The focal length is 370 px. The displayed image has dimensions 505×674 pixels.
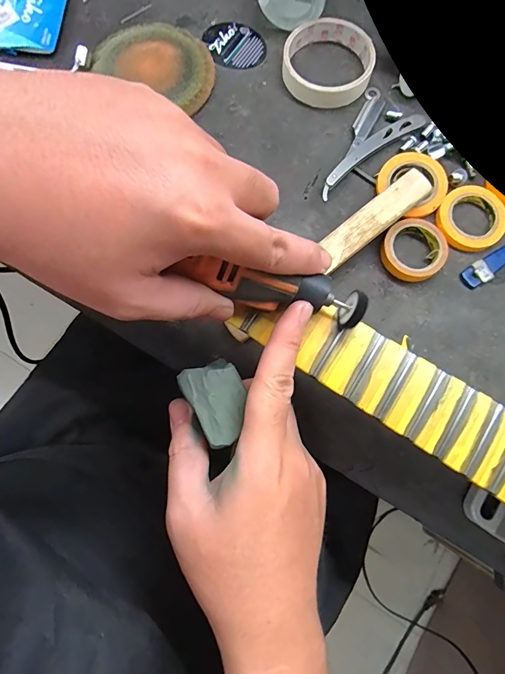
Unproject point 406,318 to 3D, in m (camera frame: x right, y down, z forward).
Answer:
(0.129, -0.015, 0.308)

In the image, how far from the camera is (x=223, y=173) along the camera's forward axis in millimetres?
160

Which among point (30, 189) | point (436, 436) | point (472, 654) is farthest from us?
point (472, 654)

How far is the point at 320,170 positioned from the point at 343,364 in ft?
0.654

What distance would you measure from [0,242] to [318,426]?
0.782ft

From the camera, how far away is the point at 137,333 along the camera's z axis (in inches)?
12.14

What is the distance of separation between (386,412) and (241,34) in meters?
0.392

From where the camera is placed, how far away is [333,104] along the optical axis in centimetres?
35.1

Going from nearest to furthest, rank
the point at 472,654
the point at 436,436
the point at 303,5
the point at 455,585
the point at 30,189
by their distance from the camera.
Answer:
the point at 30,189 < the point at 436,436 < the point at 303,5 < the point at 472,654 < the point at 455,585

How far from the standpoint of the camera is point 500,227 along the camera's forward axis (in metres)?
0.316

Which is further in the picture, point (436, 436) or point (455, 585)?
point (455, 585)

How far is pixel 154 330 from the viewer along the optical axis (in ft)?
1.016

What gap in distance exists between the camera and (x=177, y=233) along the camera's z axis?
14.9cm

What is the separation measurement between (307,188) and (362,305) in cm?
16.0

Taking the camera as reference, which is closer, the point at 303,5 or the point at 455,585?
the point at 303,5

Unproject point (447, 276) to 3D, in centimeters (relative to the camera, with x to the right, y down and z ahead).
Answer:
(16.6, -5.1, 31.5)

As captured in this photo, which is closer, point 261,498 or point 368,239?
point 261,498

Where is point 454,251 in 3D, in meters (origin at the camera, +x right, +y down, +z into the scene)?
(0.175, -0.074, 0.320)

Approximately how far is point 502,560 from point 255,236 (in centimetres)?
29.2

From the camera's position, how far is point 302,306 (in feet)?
0.700

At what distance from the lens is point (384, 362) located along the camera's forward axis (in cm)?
23.7

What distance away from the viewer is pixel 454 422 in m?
0.230
